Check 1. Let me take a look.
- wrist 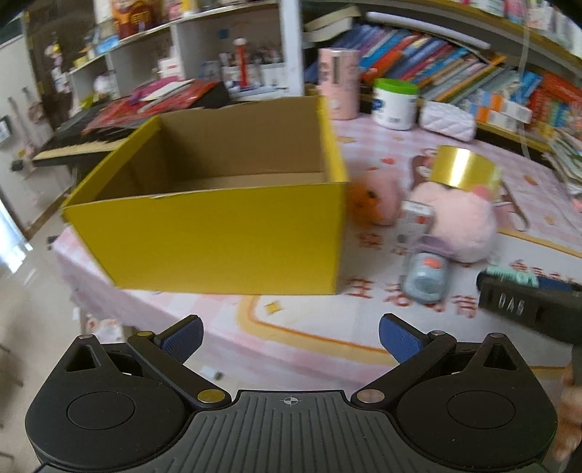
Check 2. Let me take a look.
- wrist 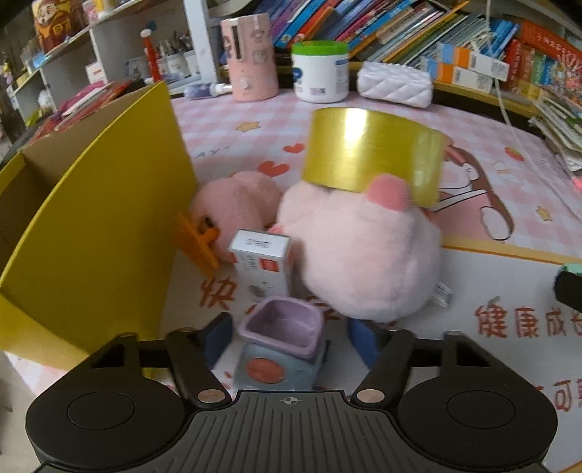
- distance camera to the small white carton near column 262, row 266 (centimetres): 14.3
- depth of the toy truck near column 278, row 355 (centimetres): 11.6
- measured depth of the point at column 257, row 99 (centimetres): 42.3
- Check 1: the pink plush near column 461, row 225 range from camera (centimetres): 22.6
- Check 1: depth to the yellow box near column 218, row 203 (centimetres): 17.1
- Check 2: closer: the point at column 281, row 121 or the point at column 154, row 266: point at column 154, row 266
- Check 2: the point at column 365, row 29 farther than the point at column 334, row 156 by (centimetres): 26.7
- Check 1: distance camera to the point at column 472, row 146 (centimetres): 47.6
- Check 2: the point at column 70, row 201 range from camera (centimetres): 9.5
